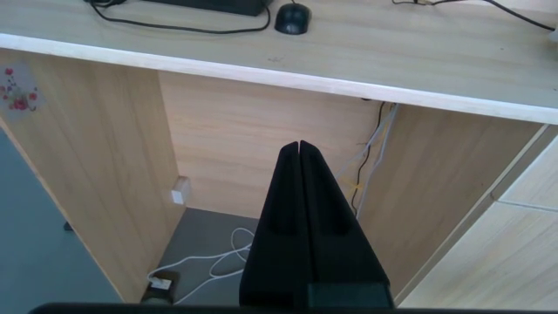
Question: How far away from the viewer does the spot at pixel [389, 193] sit?
Answer: 89.2 cm.

Question: the depth at the spot at pixel [24, 196]?
Answer: 129.1 cm.

Question: If I'm looking through this camera, how far away is the spot at pixel [448, 42]?
Answer: 36.3 cm.

Question: Ranking the spot at pixel [144, 136] and the spot at pixel [248, 187] by distance from the camera, which comes out farther?
Answer: The spot at pixel [248, 187].

Question: From the camera's point of view, is the spot at pixel [421, 21] more than 58 cm away? Reply YES or NO.
Answer: NO.

